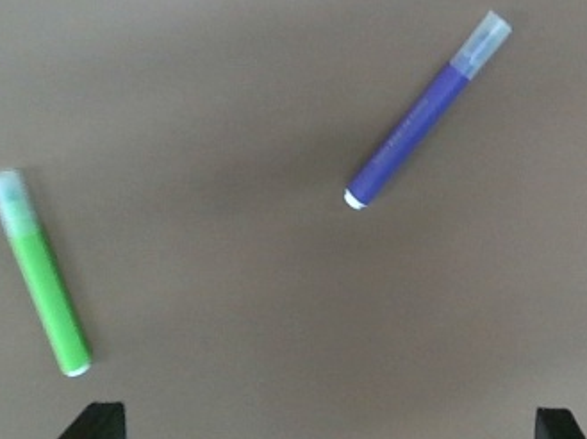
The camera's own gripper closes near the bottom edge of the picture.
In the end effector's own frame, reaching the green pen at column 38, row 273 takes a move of 18.0 cm to the left, 2.1 cm down and 22.1 cm forward.
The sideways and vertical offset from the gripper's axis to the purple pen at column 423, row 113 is 3.5 cm to the right and 6.9 cm up.
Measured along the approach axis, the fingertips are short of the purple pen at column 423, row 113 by 21.9 cm.
